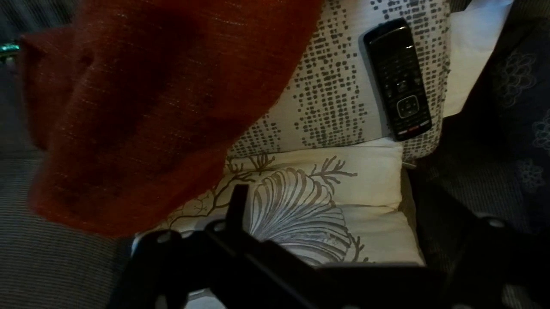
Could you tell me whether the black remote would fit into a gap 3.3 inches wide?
Yep
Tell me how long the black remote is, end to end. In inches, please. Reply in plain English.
The object referred to as the black remote is roughly 6.0 inches long.
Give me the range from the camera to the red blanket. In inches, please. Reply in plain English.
The red blanket lies at roughly 13.0 inches from the camera.
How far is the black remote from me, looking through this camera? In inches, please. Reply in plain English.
The image puts the black remote at a depth of 14.5 inches.
